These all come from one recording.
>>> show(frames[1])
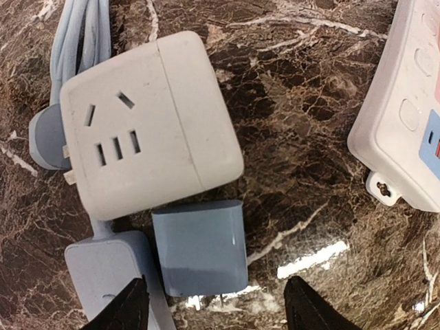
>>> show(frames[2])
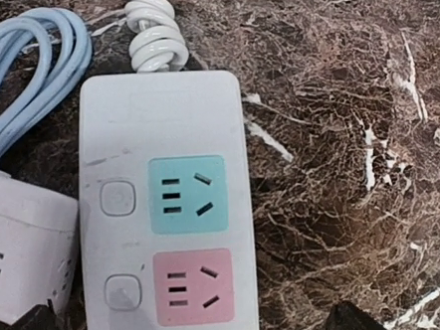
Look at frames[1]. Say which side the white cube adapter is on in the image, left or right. left
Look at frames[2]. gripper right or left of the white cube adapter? right
